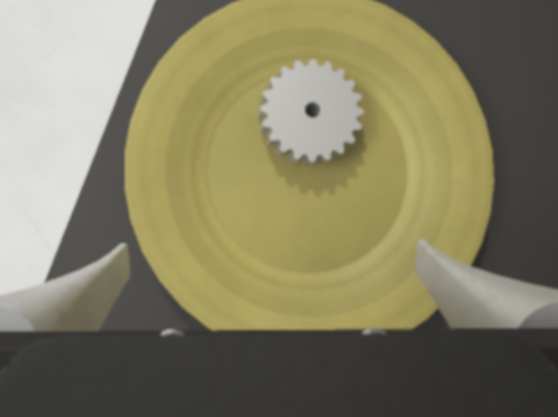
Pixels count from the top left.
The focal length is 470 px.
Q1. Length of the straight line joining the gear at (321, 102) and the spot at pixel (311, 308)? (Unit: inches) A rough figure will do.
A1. 4 in.

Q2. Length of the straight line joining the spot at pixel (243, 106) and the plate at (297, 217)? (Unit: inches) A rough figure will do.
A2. 3 in.

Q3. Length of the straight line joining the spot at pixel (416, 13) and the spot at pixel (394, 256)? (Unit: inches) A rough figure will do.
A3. 6 in.

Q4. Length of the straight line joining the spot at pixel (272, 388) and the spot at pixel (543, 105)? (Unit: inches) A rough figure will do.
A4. 11 in.

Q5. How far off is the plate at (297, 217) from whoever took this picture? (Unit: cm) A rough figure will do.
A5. 27 cm.

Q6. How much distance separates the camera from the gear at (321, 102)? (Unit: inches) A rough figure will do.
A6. 10 in.

